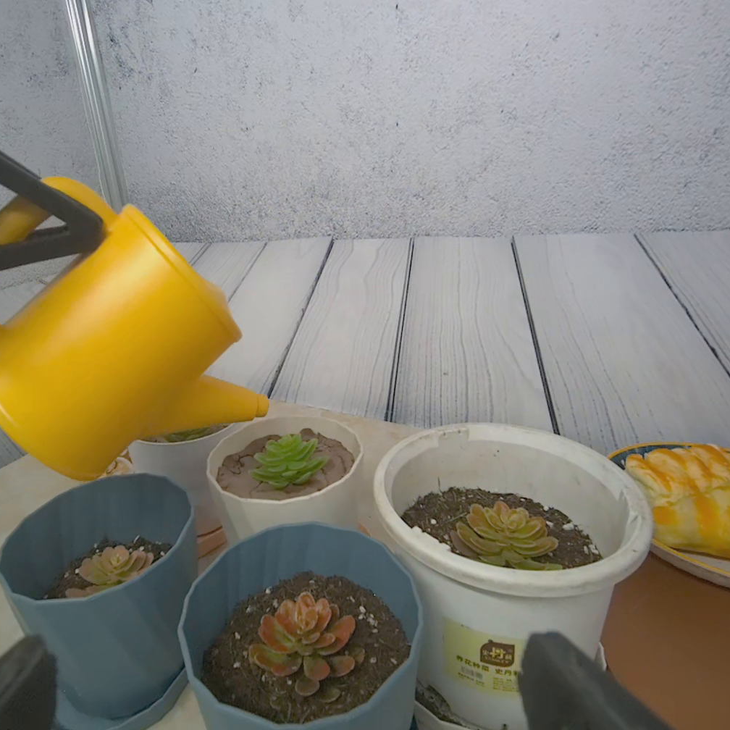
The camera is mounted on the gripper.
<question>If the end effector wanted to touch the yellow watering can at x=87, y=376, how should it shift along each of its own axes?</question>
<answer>10.5 centimetres left, 2.7 centimetres down, 15.4 centimetres forward</answer>
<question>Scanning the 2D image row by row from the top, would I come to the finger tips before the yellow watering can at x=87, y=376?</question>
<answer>no</answer>
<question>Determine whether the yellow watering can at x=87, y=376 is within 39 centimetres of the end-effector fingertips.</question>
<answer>yes</answer>
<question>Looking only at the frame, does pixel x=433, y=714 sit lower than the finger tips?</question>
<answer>yes</answer>
